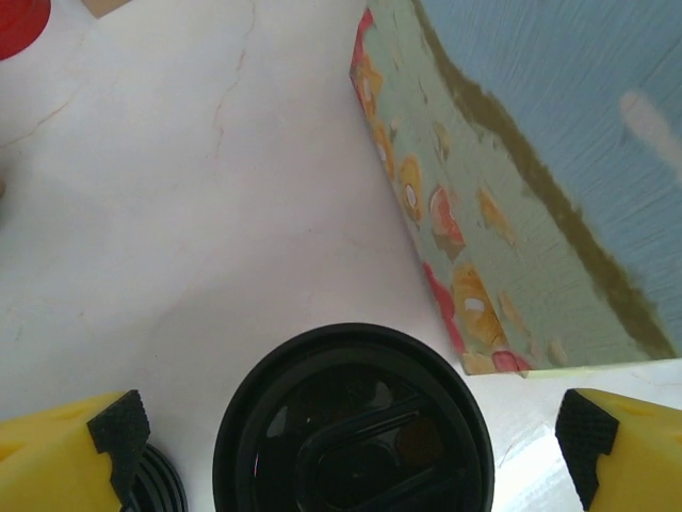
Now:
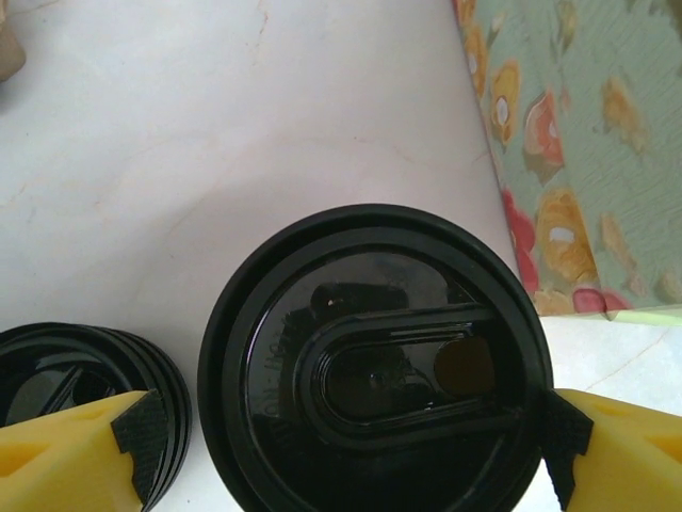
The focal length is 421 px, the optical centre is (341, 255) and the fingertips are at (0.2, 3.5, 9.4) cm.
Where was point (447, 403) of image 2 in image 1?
[411, 476]
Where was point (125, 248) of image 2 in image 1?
[111, 353]
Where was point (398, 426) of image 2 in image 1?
[378, 504]
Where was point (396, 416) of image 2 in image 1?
[375, 497]
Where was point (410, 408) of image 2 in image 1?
[384, 487]
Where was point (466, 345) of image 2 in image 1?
[417, 425]
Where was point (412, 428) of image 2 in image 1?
[390, 502]
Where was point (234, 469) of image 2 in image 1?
out of view
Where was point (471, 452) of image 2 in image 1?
out of view
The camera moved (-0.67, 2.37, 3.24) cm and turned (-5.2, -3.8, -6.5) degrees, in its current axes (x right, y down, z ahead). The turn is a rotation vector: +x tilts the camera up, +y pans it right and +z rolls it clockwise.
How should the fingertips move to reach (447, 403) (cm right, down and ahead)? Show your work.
In image 1: (411, 476)
Lens distortion: small
Corrected for the turn = (411, 476) rotated by (5.2, 3.8, 6.5) degrees = (414, 439)
Shift in y = 439 - 403 = 36 px
Pixels from centre = 439 - 255 = 184 px
Depth = (focal length * move down - pixels from centre * move ahead) / shift = (421 * 2.37 - 184 * 3.24) / 36 = (997.77 - 596.16) / 36 = 401.61 / 36 = 11.2 cm
Right of the camera = (x - centre x) * depth / focal length = (447 - 341) * 11.2 / 421 = 2.8 cm
Down from the camera = (y - centre y) * depth / focal length = (403 - 255) * 11.2 / 421 = 3.9 cm
Offset = (right, down, depth) - fingertips = (2.8, 3.9, 11.2) - (0.2, 3.5, 9.4) = (2.6, 0.4, 1.8) cm
Would the fingertips close on that exact spot? maybe
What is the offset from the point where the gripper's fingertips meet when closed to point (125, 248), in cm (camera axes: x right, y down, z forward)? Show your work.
In image 1: (111, 353)
Lens distortion: small
Corrected for the turn = (111, 353) rotated by (5.2, 3.8, 6.5) degrees = (142, 287)
Shift in y = 287 - 248 = 39 px
Pixels from centre = 287 - 255 = 32 px
Depth = (focal length * move down - pixels from centre * move ahead) / shift = (421 * 2.37 - 32 * 3.24) / 39 = (997.77 - 103.68) / 39 = 894.09 / 39 = 22.9 cm
Right of the camera ~ -11.9 cm
Down from the camera ~ -0.4 cm
Offset = (right, down, depth) - fingertips = (-11.9, -0.4, 22.9) - (0.2, 3.5, 9.4) = (-12.1, -3.9, 13.5) cm
Would the fingertips close on that exact spot? no
